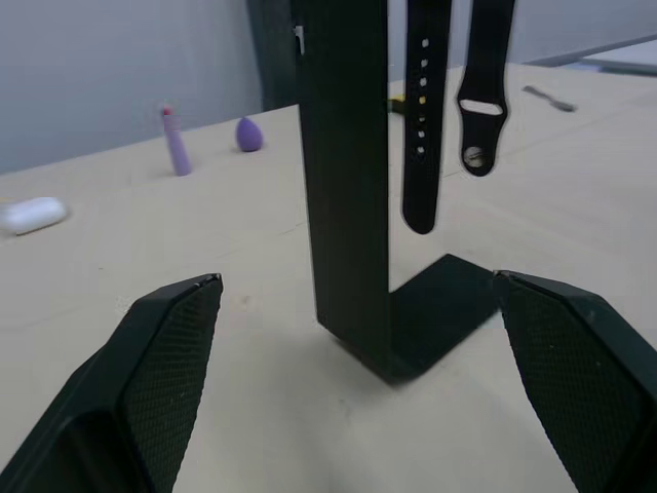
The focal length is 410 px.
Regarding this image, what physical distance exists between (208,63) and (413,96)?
0.787 meters

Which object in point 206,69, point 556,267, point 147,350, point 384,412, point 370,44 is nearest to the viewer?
point 147,350

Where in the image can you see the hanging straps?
(480, 84)

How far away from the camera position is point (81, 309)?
0.270 m

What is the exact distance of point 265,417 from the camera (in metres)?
0.180

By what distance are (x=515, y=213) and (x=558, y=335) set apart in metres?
0.262

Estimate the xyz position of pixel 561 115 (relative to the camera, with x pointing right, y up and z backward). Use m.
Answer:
(0.300, 0.164, -0.506)

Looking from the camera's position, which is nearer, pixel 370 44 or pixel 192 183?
pixel 370 44

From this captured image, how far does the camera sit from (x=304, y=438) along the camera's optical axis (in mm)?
171

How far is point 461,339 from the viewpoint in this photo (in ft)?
0.679

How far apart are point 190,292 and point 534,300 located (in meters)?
0.072

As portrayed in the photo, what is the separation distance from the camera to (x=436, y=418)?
17.3 cm

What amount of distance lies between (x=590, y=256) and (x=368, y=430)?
191mm

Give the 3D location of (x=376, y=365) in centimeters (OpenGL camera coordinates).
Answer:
(2.5, -6.0, -20.0)

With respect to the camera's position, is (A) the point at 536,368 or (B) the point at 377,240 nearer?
(A) the point at 536,368

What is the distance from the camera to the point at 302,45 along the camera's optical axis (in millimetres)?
140

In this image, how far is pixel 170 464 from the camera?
0.230ft

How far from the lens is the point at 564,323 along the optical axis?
7.3 centimetres
